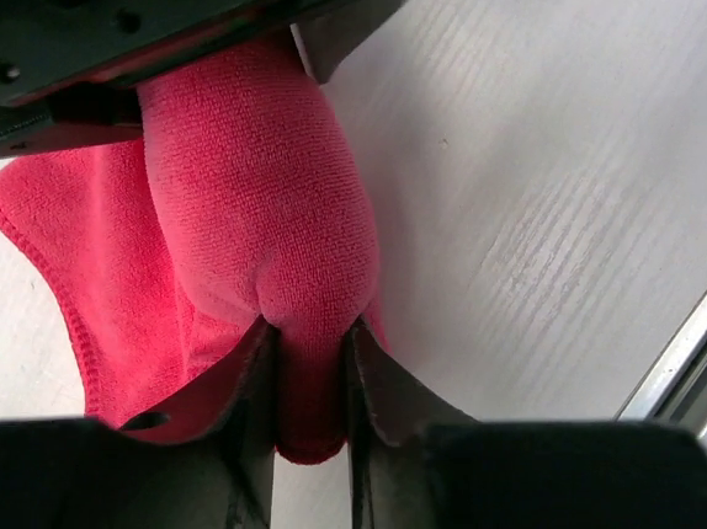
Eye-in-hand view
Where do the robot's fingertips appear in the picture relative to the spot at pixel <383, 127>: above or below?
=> Below
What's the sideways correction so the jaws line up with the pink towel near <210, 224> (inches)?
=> Left: 0.9 in
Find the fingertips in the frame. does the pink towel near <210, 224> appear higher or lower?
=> Higher
